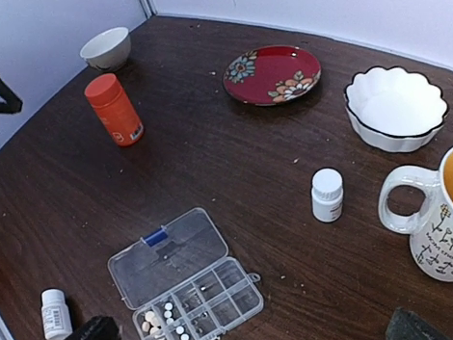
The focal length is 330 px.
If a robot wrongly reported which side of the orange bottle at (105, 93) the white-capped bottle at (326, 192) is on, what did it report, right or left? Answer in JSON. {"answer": "left"}
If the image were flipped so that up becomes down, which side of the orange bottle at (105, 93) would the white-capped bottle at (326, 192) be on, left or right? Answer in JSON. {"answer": "right"}
